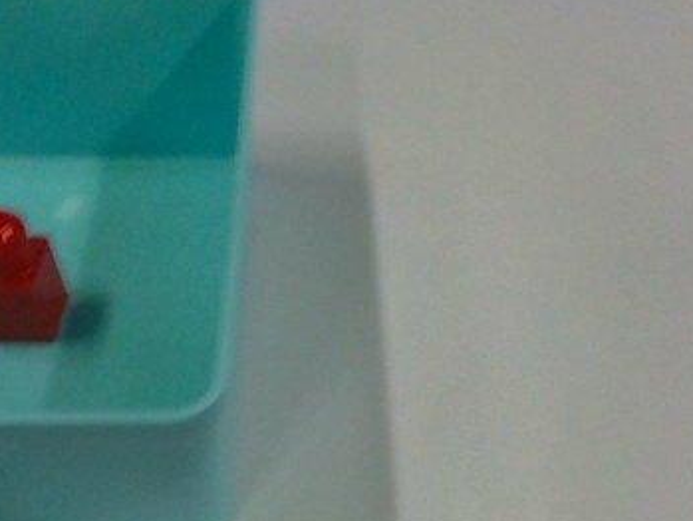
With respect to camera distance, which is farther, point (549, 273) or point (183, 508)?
point (549, 273)

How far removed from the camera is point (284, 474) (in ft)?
0.97

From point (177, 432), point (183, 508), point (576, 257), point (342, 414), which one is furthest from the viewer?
point (576, 257)

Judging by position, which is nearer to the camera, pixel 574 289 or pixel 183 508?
pixel 183 508

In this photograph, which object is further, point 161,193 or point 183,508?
point 161,193

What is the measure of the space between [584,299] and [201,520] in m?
0.20

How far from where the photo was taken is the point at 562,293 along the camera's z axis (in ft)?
1.17

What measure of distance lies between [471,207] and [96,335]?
0.18 meters

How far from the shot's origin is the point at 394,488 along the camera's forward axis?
0.29m

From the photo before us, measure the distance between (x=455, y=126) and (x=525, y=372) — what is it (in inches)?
5.89

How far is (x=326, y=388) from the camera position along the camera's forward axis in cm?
31.9

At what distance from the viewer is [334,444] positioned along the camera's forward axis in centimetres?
30.5

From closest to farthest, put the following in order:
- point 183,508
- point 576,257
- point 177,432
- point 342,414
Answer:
1. point 177,432
2. point 183,508
3. point 342,414
4. point 576,257

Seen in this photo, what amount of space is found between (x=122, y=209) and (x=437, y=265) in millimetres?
150

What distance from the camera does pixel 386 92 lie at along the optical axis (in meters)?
0.44

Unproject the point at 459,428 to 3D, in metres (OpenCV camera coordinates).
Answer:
(0.044, 0.066, 0.311)

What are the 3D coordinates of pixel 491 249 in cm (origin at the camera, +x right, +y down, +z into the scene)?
(6.6, -0.4, 37.0)

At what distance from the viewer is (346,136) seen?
16.31 inches

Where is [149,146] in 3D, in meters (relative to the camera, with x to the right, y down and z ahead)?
(-0.098, -0.056, 0.397)

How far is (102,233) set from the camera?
1.201 feet

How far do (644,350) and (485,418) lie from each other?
0.258ft

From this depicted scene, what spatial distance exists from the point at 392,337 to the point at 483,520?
86mm

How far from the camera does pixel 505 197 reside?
0.39 meters
